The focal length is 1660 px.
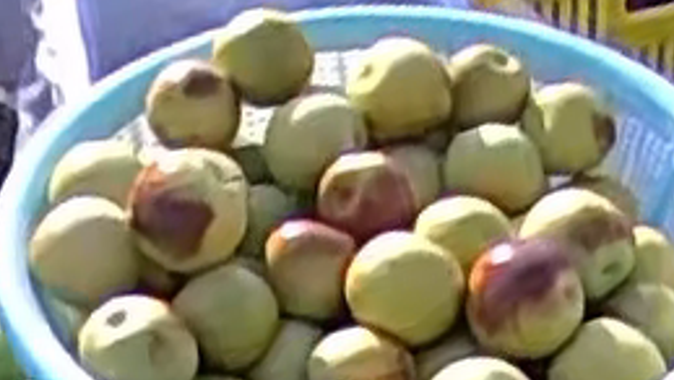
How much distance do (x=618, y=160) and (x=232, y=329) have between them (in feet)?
0.58

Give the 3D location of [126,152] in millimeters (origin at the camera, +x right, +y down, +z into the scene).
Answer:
(-76, -13, 618)

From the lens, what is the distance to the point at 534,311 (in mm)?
546

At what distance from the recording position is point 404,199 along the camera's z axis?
2.009 ft

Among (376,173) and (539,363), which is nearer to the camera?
(539,363)

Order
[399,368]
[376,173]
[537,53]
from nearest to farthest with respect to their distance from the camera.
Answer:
[399,368]
[376,173]
[537,53]

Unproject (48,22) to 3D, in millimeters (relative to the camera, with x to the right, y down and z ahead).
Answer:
(-196, -114, 1174)

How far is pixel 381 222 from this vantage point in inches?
23.95

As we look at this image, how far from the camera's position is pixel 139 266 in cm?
57.8

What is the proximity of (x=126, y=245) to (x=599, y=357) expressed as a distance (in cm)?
16.5

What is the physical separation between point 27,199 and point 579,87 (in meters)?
0.21

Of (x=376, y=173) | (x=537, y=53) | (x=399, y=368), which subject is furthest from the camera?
(x=537, y=53)

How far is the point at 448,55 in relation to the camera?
2.194 ft

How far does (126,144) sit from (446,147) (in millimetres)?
127

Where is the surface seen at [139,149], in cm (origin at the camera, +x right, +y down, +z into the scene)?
(-7.3, -1.5, 63.1)

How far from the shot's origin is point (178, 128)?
0.64m

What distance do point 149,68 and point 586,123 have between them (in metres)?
0.17

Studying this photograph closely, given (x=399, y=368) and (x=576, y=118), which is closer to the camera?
(x=399, y=368)

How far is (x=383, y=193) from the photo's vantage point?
60.8cm

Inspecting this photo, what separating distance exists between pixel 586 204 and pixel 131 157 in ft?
0.55

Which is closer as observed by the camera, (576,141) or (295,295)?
(295,295)

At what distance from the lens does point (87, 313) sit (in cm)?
57.1

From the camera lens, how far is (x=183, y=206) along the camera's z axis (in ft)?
1.83
